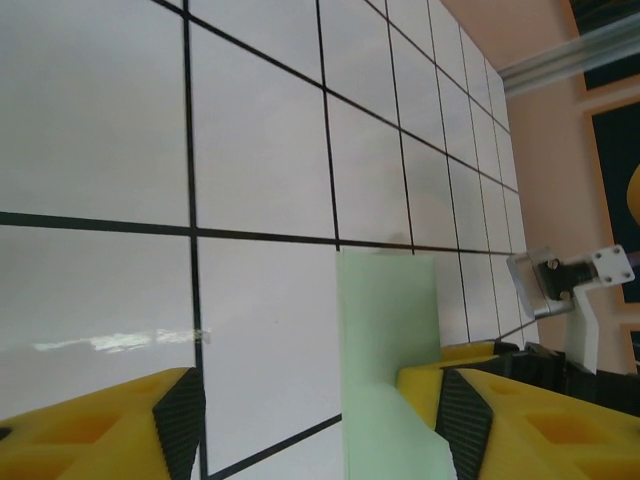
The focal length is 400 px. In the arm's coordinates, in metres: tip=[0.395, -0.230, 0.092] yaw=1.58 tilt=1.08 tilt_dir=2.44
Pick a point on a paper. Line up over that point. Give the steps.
Paper: at (385, 320)
Where the gripper would land: (148, 373)
Gap right in the picture: about 0.165 m
Gap up in the picture: about 0.028 m
Picture right, in the arm's axes = (cos(yaw), sin(yaw)) = (cos(1.58), sin(1.58)) = (-0.009, 1.000)
Picture up, in the arm's axes = (-sin(yaw), cos(yaw)) = (-1.000, -0.009)
Move = gap right * picture right + gap up * picture up = 0.165 * (-0.009, 1.000) + 0.028 * (-1.000, -0.009) = (-0.029, 0.165) m
Goal = tip + move = (0.395, -0.230) + (-0.029, 0.165) = (0.366, -0.065) m
Distance to move = sqrt((-0.029)^2 + 0.165^2) = 0.168 m
Lined up to begin with (within 0.02 m)? 0.168 >= 0.02, so no
